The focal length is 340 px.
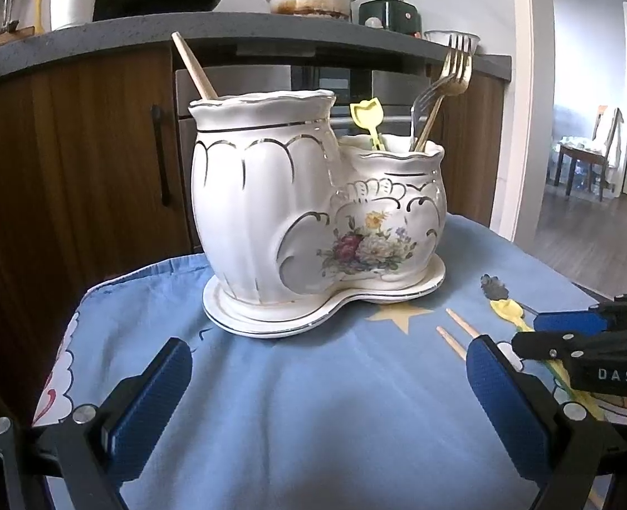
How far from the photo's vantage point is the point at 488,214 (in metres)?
1.129

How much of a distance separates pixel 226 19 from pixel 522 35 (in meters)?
0.966

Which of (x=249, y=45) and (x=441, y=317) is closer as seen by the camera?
(x=441, y=317)

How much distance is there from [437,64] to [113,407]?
89.8 centimetres

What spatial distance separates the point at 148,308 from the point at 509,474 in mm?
259

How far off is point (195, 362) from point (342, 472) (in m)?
0.111

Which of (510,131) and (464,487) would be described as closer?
(464,487)

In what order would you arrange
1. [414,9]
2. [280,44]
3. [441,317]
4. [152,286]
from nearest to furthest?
[441,317]
[152,286]
[280,44]
[414,9]

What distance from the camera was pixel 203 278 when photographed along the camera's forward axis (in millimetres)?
278

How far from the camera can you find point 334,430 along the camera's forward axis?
6.21 inches

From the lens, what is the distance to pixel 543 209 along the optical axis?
206.0cm

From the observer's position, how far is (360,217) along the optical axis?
202mm

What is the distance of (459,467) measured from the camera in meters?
0.129

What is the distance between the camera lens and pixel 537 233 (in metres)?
1.681

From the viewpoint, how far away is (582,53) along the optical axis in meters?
2.097

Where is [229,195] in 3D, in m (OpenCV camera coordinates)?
(-0.043, -0.030, 0.168)

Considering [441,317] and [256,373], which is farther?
[441,317]

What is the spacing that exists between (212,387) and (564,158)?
3.549 m

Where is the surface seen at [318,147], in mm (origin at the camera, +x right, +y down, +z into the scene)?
(3, -56, 174)

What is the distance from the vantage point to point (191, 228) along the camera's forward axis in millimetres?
536

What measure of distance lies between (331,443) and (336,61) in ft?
2.414

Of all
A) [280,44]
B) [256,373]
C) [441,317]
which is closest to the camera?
[256,373]

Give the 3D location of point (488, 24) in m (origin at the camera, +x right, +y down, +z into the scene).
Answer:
(0.602, -0.800, 0.875)
